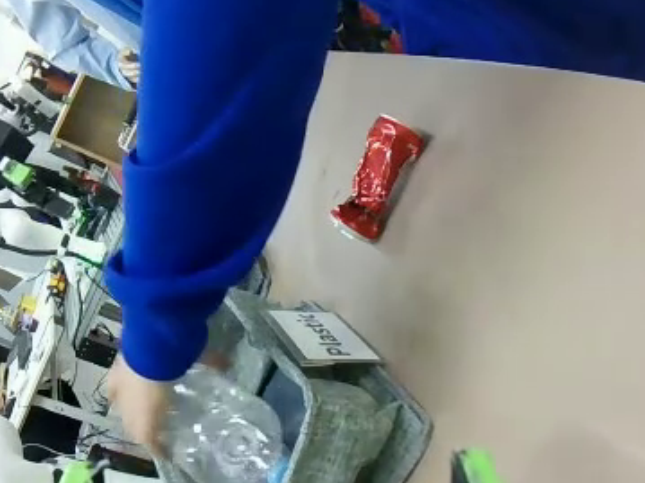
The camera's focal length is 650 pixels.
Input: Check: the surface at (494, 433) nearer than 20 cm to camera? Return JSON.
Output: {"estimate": false}
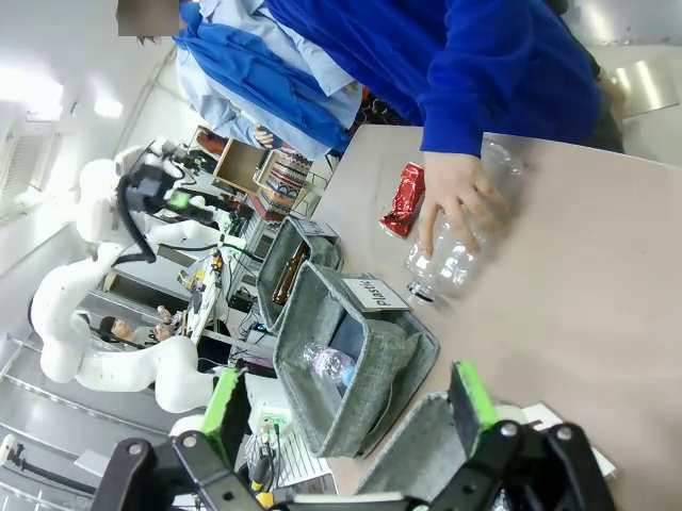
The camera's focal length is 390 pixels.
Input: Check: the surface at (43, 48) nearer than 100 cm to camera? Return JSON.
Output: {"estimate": false}
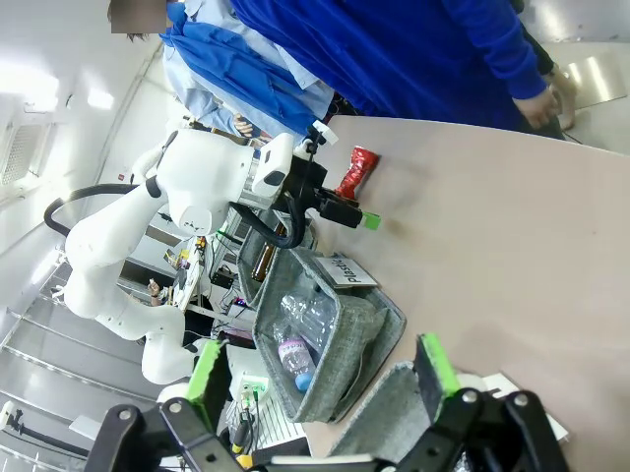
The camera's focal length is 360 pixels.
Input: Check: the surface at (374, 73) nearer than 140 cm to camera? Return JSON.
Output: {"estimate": true}
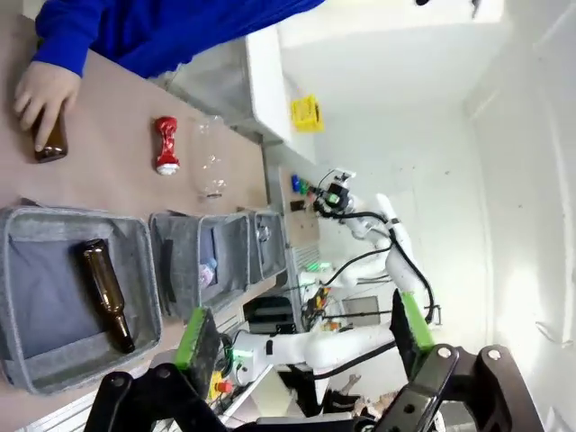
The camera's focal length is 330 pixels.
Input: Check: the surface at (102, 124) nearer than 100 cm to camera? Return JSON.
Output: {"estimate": true}
